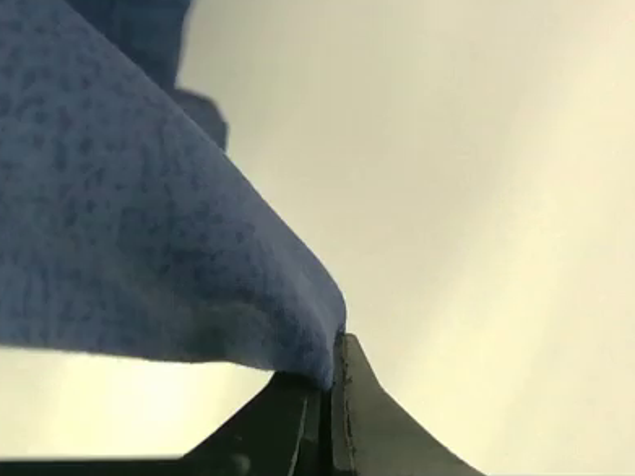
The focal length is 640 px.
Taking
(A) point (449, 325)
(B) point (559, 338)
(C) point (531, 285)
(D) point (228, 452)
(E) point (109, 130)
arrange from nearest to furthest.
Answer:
1. (D) point (228, 452)
2. (E) point (109, 130)
3. (A) point (449, 325)
4. (C) point (531, 285)
5. (B) point (559, 338)

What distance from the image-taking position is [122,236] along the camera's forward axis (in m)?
0.129

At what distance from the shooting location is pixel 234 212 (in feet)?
0.408

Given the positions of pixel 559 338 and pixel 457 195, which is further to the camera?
pixel 559 338

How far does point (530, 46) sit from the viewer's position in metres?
0.269

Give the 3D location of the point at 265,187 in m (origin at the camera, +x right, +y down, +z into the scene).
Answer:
(-0.019, -0.018, 0.229)

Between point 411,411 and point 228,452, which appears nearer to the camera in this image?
point 228,452

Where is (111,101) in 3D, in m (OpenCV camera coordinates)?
(-0.040, -0.026, 0.124)

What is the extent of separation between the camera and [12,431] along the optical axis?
0.208 meters

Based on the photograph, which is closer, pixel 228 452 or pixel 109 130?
pixel 228 452

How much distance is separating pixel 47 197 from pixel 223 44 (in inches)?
3.82

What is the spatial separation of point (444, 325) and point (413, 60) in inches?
4.72

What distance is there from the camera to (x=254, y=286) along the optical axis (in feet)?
0.395

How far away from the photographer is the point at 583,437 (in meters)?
0.377

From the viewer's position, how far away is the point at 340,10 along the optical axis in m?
0.223

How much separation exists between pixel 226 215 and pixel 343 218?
0.421 feet

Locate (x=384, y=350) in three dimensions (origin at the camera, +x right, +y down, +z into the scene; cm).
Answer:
(2.9, 4.9, 27.7)

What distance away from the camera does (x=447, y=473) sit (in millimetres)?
33

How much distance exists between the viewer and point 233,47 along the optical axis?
0.208 meters

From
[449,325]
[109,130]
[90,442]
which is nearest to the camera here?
[109,130]

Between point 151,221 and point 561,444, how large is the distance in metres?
0.325

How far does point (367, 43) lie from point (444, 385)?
0.163 metres

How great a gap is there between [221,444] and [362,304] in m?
0.185
